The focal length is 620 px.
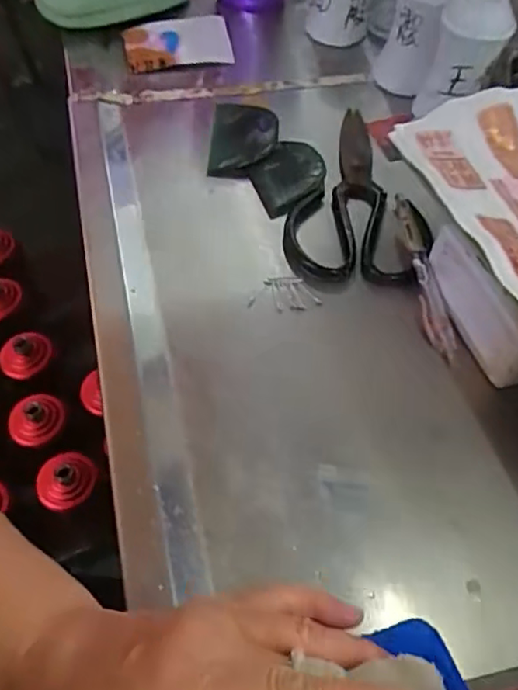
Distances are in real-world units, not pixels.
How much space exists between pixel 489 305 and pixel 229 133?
256mm

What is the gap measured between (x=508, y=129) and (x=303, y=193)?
0.15 metres

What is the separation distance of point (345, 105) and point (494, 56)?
0.434 ft

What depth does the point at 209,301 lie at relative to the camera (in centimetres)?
42.3

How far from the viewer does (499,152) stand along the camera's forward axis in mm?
449

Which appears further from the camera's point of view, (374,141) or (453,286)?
(374,141)

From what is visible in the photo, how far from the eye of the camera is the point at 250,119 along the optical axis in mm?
516

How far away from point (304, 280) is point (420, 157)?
112 millimetres

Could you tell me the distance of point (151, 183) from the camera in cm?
48.0

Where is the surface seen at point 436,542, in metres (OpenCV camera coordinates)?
(0.097, 0.108, 0.335)

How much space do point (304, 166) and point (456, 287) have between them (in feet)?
0.52

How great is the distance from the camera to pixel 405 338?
41.3cm

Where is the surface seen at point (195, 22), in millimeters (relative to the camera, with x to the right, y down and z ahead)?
(-57, -288, 561)

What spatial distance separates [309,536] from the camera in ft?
1.08

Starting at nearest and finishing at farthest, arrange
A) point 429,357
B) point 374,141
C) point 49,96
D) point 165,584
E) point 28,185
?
1. point 165,584
2. point 429,357
3. point 374,141
4. point 28,185
5. point 49,96

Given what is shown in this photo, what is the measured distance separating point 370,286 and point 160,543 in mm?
230

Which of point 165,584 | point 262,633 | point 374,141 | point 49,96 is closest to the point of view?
point 262,633

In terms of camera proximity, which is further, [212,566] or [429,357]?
[429,357]

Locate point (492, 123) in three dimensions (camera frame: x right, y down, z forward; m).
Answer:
(0.164, -0.156, 0.448)

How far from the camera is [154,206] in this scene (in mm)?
469

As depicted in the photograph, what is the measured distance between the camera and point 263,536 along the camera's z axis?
1.072 feet

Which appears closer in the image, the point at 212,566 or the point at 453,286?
the point at 212,566

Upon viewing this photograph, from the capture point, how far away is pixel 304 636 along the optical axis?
243mm
